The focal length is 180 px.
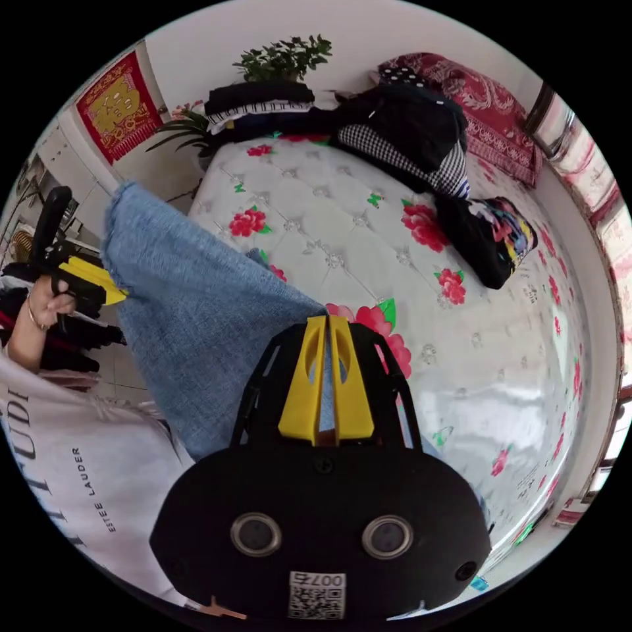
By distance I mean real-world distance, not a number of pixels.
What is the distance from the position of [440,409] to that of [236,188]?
27.85 inches

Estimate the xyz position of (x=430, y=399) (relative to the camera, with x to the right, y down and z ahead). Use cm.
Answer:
(21.5, 14.5, 29.6)

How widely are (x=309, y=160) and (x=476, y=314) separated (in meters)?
0.626

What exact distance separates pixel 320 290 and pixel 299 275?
0.161 feet

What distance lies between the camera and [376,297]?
336 mm

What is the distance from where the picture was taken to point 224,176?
0.407 meters

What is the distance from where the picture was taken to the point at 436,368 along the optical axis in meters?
0.310

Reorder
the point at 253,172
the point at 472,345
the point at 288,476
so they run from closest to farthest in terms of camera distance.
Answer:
the point at 288,476, the point at 472,345, the point at 253,172

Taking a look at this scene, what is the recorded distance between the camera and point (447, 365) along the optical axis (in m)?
0.313

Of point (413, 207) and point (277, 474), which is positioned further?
point (413, 207)

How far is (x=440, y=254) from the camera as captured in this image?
37.2cm

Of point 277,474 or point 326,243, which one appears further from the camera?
point 326,243

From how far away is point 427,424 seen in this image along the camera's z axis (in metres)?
0.285

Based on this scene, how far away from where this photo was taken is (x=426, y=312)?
33.5 centimetres

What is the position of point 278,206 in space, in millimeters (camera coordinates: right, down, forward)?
(-91, -274, 380)

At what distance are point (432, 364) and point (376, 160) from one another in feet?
1.911

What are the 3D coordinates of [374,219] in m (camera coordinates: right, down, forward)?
(0.134, -0.243, 0.383)

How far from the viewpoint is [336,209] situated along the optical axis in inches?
15.12

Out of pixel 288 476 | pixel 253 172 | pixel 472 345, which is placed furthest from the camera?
pixel 253 172

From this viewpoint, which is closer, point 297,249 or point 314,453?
point 314,453

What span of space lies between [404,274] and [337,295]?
0.505 ft

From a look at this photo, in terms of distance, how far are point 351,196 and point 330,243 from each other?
17.0 cm

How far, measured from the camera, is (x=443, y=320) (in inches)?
13.11
